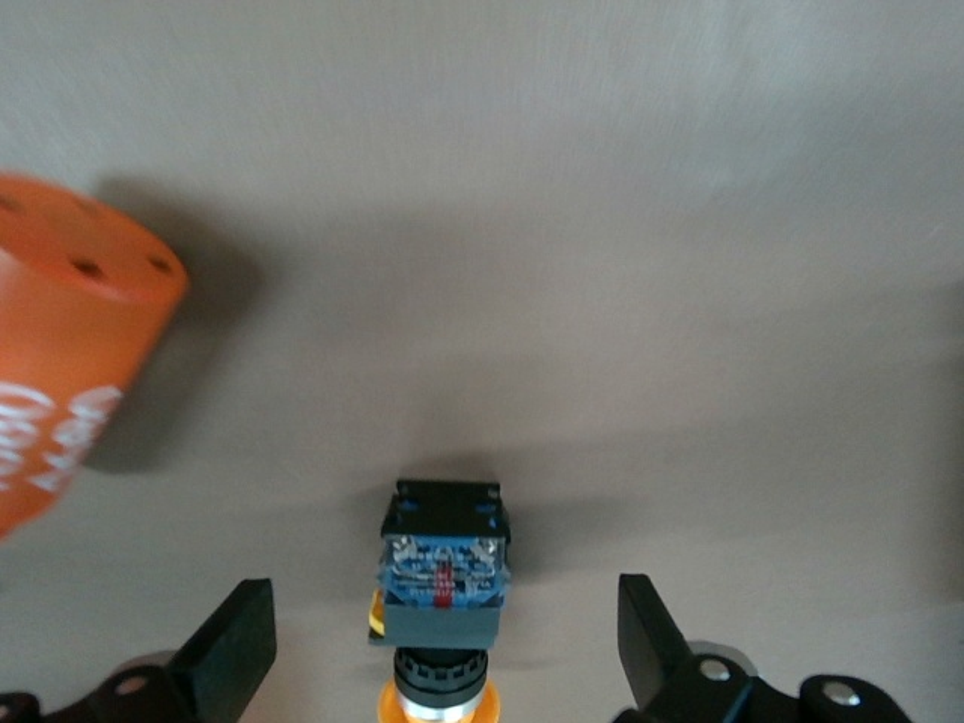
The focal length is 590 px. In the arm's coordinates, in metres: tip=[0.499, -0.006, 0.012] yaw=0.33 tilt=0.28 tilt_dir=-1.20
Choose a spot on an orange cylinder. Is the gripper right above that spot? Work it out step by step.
Orange cylinder: at (92, 285)
Spot straight below the gripper: (450, 588)
Offset right in the image ≈ -0.070 m
Offset up in the image ≈ 0.091 m
Image right, in the arm's axes = (cos(yaw), sin(yaw)) = (cos(0.33), sin(0.33)) = (0.946, 0.324)
Image up, in the arm's axes = (-sin(yaw), cos(yaw)) = (-0.324, 0.946)
Move = offset right × image right + offset up × image up = -0.070 × (0.946, 0.324) + 0.091 × (-0.324, 0.946) = (-0.096, 0.063) m
Target = tip + move = (0.499, -0.006) + (-0.096, 0.063) = (0.403, 0.057) m
Distance to move = √((-0.096)² + 0.063²) = 0.115 m
Lined up (within 0.02 m)? 0.115 ≥ 0.02, so no
